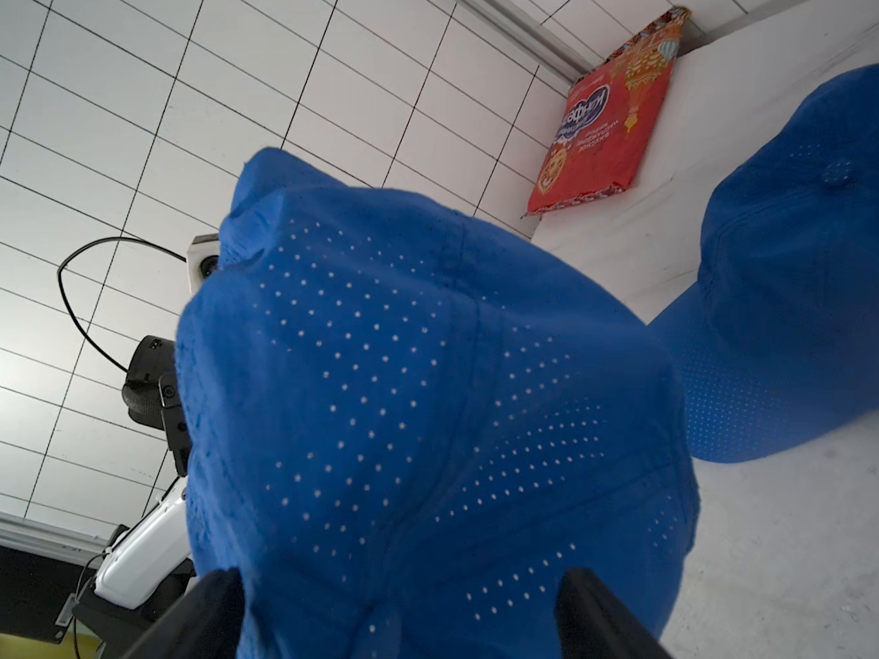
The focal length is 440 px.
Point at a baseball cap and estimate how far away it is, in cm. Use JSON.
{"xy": [862, 301], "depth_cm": 24.0}
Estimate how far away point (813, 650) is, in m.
0.260
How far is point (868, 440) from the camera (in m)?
0.272
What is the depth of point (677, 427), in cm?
12.4
